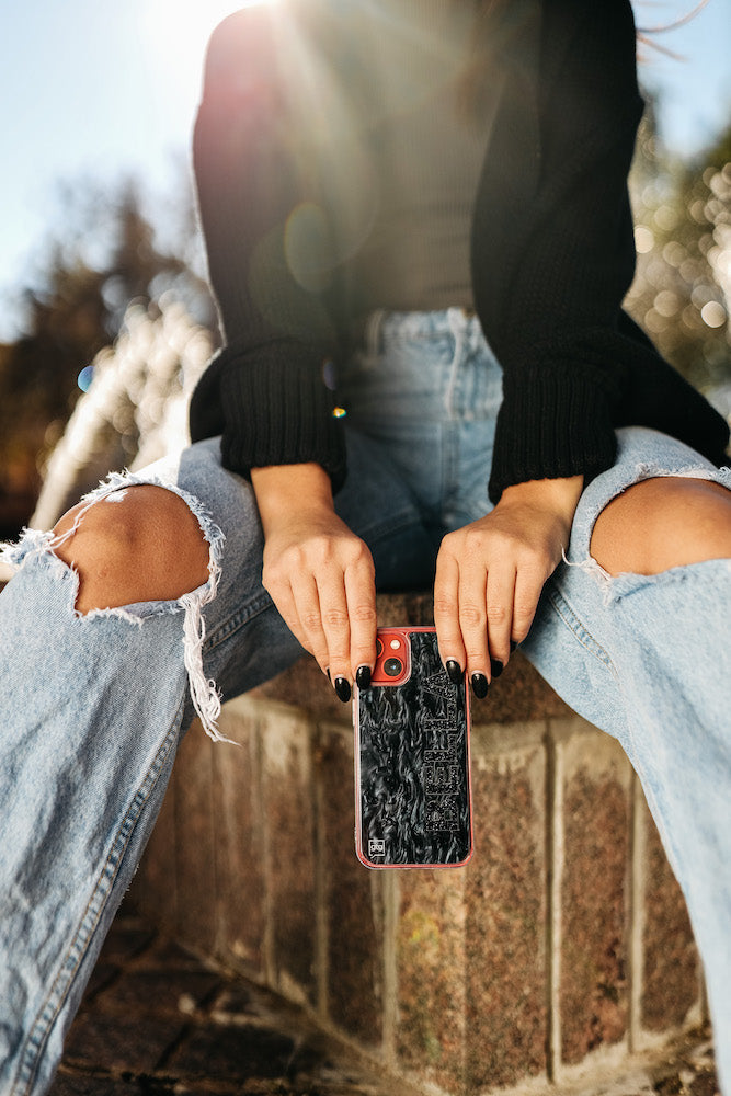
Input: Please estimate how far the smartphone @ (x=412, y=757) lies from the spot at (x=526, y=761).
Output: 0.202 m.
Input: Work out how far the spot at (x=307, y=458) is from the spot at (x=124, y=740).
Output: 0.233 m.
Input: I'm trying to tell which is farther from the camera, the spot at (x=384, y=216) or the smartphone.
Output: The spot at (x=384, y=216).
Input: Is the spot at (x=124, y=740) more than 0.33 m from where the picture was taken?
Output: Yep.
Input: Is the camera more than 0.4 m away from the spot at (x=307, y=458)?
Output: Yep.
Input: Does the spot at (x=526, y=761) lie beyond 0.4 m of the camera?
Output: Yep.
